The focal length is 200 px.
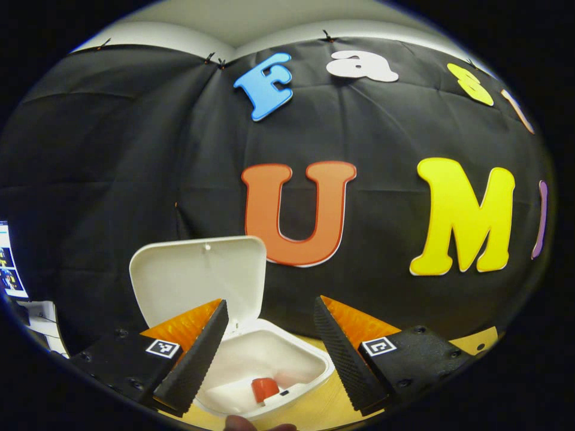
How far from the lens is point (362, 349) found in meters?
0.063

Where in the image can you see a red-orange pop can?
[264,388]

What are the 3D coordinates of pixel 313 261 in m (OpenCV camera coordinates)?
(0.064, 0.126, 0.445)

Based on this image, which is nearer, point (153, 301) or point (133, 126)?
point (153, 301)

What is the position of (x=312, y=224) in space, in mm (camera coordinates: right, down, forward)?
(59, 25, 453)

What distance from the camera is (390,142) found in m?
0.387

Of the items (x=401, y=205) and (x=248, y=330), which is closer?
(x=248, y=330)

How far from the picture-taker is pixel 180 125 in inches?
21.92

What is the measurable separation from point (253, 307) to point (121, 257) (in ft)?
1.664

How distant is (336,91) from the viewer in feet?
1.441

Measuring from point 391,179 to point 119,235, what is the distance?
789mm

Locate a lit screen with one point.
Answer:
(3,261)

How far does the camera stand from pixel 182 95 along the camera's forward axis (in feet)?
1.747

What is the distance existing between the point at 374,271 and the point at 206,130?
0.705 m

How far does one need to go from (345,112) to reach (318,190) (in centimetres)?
26.5

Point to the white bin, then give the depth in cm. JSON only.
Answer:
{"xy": [264, 365], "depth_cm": 24.3}

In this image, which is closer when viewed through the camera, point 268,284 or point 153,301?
point 153,301

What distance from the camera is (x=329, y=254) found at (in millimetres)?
433

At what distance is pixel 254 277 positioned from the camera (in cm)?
26.6

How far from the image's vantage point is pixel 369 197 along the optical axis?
0.407 meters
